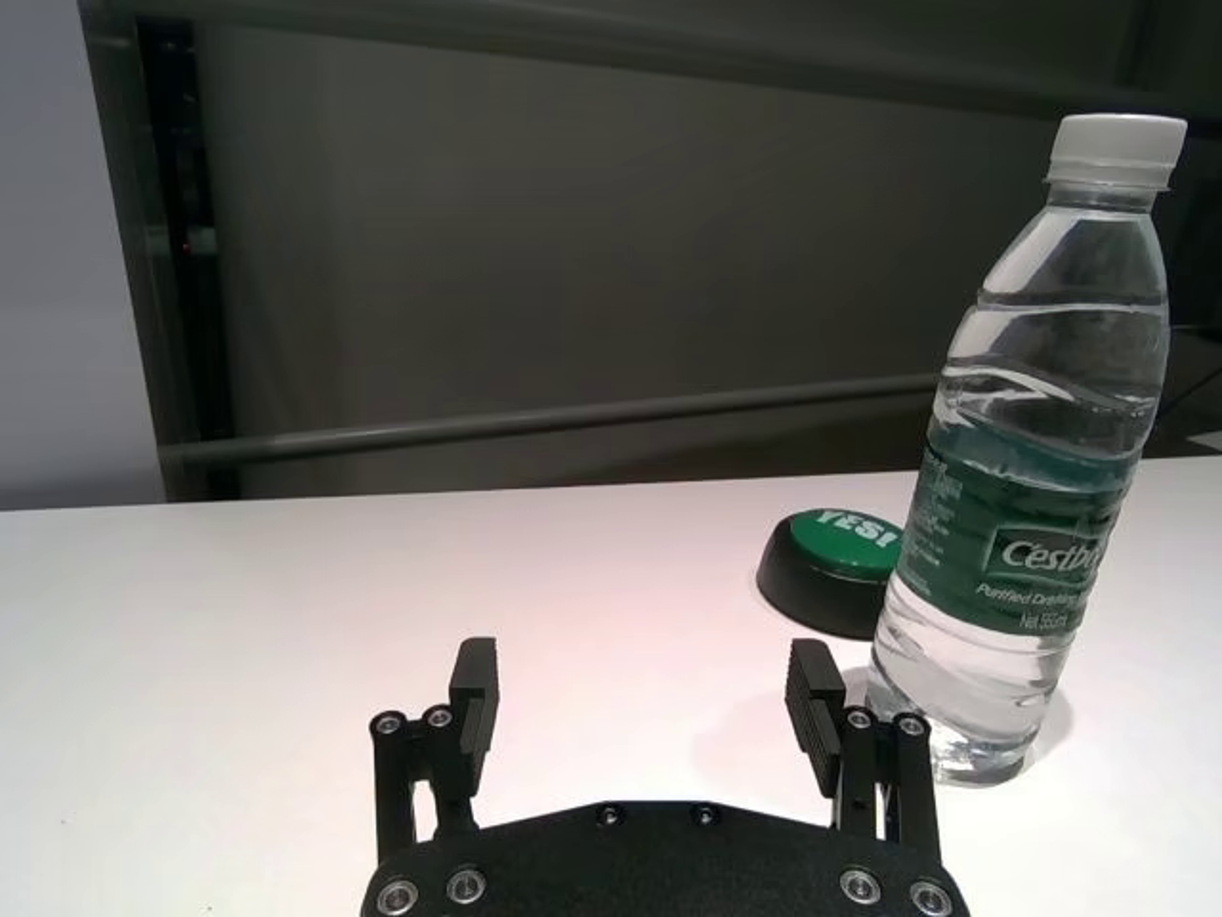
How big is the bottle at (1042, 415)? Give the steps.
Real size ≈ 22.6 cm
Edges: (950, 779), (1119, 115)
Size in the image = sqrt((1119 - 950)^2 + (779 - 115)^2) = 685 px
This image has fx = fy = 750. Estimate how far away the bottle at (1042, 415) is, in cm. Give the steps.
Distance = focal length * real size / size in the image = 750 * 22.6 / 685 = 24.7 cm
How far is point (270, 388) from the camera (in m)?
0.858
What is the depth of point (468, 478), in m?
0.998
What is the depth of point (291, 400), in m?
0.870
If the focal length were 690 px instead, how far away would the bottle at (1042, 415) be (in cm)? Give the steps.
Distance = focal length * real size / size in the image = 690 * 22.6 / 685 = 22.8 cm
